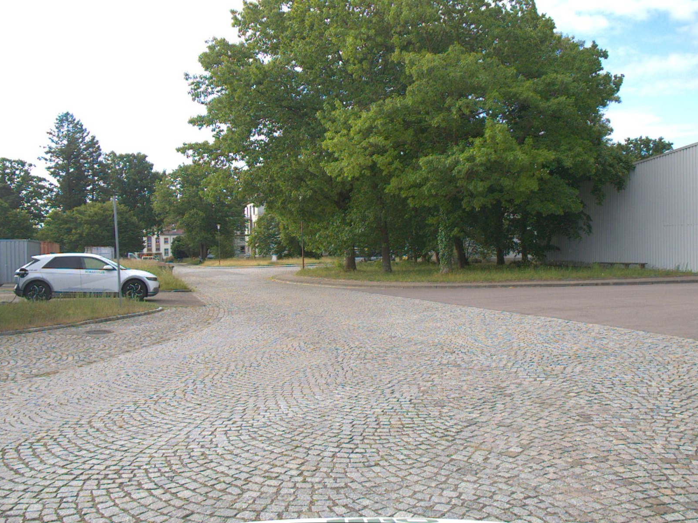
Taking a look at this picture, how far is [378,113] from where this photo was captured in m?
28.7

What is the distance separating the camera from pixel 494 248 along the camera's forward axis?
43415 mm

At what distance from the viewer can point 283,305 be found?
2124cm

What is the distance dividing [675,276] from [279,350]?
71.2 ft

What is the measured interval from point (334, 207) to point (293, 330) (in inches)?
1147

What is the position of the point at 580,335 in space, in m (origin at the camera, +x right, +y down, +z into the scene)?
(3.81, 1.17, 11.61)

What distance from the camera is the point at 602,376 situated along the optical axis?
803 cm

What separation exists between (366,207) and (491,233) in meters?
8.21

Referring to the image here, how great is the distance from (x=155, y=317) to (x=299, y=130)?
18.9m

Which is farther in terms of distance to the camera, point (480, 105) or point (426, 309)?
point (480, 105)

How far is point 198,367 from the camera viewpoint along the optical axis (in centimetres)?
960

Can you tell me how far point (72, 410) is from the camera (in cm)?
703

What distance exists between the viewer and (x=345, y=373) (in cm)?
859

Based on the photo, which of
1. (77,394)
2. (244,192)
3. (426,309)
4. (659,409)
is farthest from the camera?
(244,192)

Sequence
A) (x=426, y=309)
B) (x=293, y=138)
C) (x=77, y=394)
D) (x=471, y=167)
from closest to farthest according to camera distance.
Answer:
(x=77, y=394)
(x=426, y=309)
(x=471, y=167)
(x=293, y=138)

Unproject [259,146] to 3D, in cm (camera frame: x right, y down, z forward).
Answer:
(-559, -689, 4409)

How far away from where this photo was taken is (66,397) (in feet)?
25.5

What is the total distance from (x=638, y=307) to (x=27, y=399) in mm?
13061

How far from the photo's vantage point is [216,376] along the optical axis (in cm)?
874

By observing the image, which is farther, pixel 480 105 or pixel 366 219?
pixel 366 219

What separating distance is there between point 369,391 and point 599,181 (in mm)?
29433

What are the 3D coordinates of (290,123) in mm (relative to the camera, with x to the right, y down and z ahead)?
(-3346, -7494, 40030)

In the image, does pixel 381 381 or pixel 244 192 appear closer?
pixel 381 381
